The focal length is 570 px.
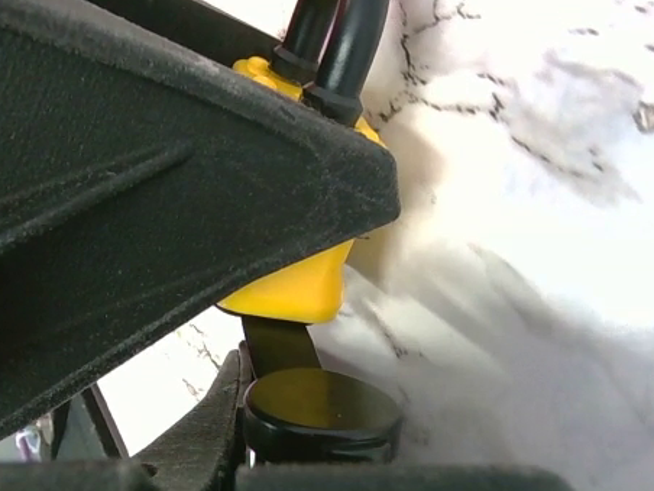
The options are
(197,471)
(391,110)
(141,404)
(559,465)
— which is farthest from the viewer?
(141,404)

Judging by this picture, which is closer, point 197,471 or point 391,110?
point 197,471

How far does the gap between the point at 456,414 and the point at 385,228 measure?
39mm

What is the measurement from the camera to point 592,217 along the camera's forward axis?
86mm

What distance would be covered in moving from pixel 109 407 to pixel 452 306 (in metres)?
0.24

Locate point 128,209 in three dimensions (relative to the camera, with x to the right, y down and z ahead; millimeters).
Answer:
(-27, -5, 76)

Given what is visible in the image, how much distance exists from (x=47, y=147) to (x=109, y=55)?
0.046 feet

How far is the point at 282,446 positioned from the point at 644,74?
0.230ft

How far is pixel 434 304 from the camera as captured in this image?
109mm

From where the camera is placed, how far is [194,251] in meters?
0.08

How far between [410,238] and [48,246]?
6.7 cm

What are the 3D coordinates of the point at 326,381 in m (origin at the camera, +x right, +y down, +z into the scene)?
(0.000, 0.022, 0.093)

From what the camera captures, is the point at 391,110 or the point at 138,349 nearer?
the point at 138,349

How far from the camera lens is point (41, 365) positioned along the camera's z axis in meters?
0.08

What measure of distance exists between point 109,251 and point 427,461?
74mm

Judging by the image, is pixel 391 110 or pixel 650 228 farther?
pixel 391 110

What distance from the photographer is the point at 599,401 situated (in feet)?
0.28

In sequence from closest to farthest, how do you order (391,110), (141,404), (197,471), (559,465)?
(197,471)
(559,465)
(391,110)
(141,404)

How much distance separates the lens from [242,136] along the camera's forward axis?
0.254 ft

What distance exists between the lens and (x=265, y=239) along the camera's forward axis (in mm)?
87

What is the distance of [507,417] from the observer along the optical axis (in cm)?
9.8

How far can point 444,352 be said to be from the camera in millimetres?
108

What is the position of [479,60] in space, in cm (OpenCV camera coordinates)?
(2.5, -3.1, 10.0)
